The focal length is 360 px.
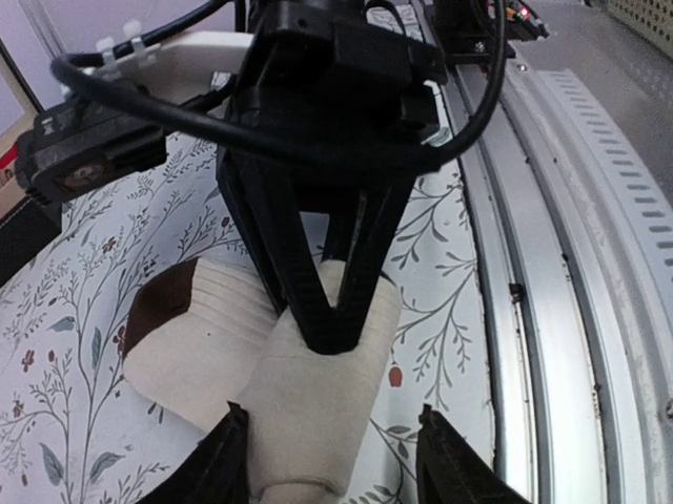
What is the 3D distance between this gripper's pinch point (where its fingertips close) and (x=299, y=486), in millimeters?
20

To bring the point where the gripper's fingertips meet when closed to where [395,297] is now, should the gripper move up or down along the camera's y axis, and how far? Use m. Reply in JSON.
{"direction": "up", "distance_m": 0.033}

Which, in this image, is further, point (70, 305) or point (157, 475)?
point (70, 305)

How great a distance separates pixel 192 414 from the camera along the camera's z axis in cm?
11.7

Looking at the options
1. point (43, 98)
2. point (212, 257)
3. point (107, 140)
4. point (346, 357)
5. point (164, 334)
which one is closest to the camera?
point (107, 140)

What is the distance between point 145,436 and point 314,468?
0.319 ft

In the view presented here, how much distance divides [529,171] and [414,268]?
9.7 centimetres

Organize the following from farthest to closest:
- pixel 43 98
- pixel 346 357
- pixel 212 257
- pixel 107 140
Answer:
pixel 43 98
pixel 212 257
pixel 346 357
pixel 107 140

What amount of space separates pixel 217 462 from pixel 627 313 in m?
0.164

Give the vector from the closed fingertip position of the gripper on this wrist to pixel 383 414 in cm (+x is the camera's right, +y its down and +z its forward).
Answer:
(1.8, 1.1, 3.1)

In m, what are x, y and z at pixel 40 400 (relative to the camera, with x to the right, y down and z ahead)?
(-0.178, 0.093, 0.154)

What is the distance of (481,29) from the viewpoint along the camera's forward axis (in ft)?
0.988

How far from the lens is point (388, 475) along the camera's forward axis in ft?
0.358

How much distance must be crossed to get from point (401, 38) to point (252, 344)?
12.9cm

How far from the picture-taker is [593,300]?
129 mm

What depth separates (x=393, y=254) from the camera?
170 mm

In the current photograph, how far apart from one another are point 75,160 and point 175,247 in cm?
12.4

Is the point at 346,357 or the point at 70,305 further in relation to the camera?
the point at 70,305

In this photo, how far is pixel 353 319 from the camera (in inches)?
4.58

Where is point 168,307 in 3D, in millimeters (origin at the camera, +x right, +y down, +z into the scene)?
(-77, 28, 155)

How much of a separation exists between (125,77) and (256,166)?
0.055 meters

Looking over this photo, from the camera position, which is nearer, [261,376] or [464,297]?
[261,376]

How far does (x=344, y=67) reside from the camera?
0.301 feet

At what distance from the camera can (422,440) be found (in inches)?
3.59

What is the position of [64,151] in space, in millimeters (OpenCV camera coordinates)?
(-79, -28, 83)

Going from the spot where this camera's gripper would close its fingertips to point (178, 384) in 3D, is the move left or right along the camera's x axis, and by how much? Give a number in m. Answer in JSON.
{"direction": "left", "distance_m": 0.063}

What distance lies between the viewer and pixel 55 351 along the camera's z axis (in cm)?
17.5
